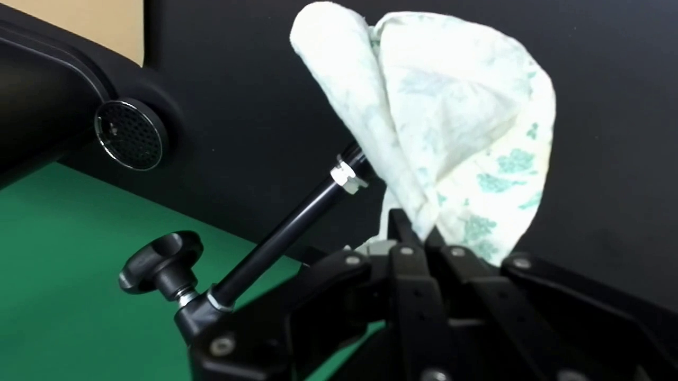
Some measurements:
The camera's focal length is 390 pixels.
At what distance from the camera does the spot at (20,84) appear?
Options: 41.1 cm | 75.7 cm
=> 41.1 cm
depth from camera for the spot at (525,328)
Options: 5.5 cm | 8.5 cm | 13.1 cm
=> 8.5 cm
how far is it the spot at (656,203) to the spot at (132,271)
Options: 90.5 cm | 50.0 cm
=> 50.0 cm
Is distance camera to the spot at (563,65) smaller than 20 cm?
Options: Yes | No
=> No
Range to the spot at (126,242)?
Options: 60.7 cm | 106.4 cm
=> 60.7 cm
